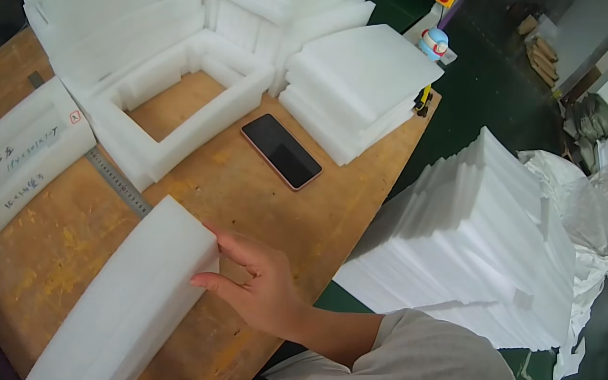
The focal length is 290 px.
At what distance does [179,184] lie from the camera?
1.541 ft

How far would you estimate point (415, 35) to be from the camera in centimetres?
74.9

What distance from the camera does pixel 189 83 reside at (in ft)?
1.89

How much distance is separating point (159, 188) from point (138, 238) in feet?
0.82

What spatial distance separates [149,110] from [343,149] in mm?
393

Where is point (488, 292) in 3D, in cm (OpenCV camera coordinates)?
(48.8, 26.1, 61.5)

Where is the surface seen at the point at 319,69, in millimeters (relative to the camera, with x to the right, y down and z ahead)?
(31, -217, 495)

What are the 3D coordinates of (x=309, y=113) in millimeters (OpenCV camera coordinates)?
(11, -147, 546)

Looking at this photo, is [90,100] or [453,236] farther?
[453,236]

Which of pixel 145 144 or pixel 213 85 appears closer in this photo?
pixel 145 144

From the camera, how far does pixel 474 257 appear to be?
56.1 cm

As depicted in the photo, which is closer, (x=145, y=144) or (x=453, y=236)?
(x=145, y=144)

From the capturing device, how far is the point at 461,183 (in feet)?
2.02

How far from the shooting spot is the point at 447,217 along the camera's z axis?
1.921ft

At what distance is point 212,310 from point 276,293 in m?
0.19

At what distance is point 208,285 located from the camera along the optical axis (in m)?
0.26

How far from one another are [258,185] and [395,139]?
352 mm

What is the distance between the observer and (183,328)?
369 mm

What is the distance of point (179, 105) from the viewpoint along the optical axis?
54.0cm

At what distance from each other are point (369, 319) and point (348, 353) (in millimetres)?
52

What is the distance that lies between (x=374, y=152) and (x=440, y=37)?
39.1 cm
